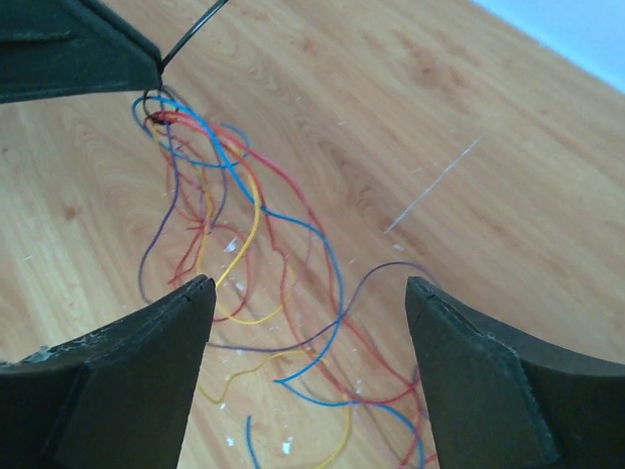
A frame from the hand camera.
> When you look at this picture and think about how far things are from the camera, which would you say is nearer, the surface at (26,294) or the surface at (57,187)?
The surface at (26,294).
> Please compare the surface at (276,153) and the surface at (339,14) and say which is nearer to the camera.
The surface at (276,153).
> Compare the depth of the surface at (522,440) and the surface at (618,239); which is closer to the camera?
The surface at (522,440).
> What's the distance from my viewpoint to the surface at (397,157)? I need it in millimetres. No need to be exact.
423mm.
